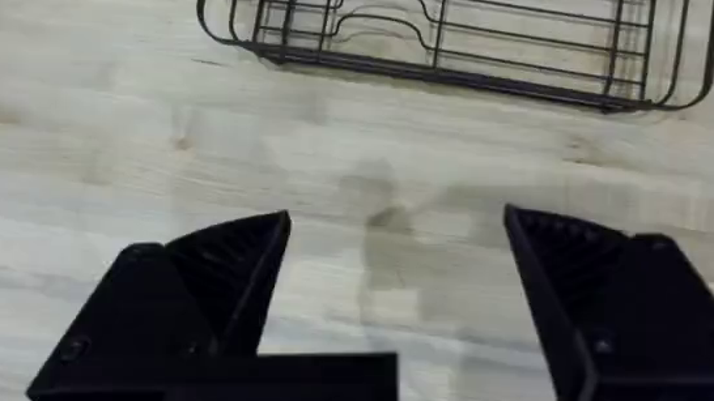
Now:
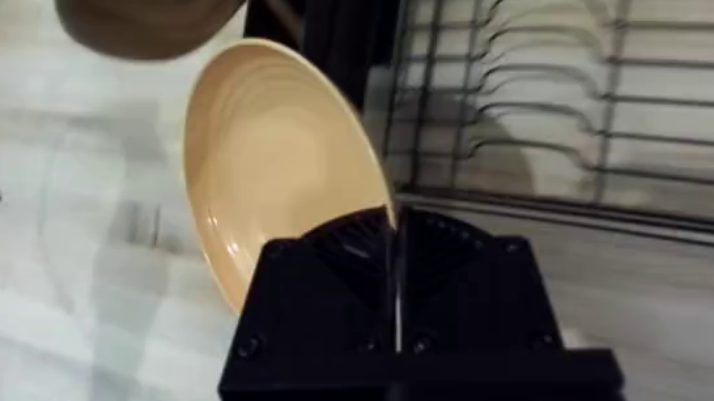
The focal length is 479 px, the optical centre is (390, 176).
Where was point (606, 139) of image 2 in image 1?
[439, 26]
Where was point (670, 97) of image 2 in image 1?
out of view
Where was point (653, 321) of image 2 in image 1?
[467, 167]
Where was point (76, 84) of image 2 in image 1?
out of view
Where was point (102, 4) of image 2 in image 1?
out of view
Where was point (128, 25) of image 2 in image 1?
out of view
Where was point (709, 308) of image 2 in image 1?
[505, 156]
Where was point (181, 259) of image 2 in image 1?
[25, 128]
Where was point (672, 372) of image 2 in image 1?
[478, 204]
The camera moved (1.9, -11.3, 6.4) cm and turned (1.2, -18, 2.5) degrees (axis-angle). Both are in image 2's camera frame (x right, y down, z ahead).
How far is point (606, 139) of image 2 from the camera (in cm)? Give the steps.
Same point in image 1: (439, 26)
Lens distortion: small
With the camera's turn undone = (439, 26) rotated by (-1.2, 18, -2.5) degrees = (593, 19)
Disparity in y = 19 - 139 = -120 px
Pixels from centre = 19 - 176 = -157 px
Depth = (focal length · move down - pixels from centre · move ahead) / disparity = (479 · (-11.3) - (-157) · 6.4) / (-120) = (-5412.7 - (-1004.8)) / (-120) = -4407.9 / (-120) = 36.7 cm
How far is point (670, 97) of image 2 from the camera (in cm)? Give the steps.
Same point in image 1: out of view, so can't triangulate
Depth ≈ 35.9 cm
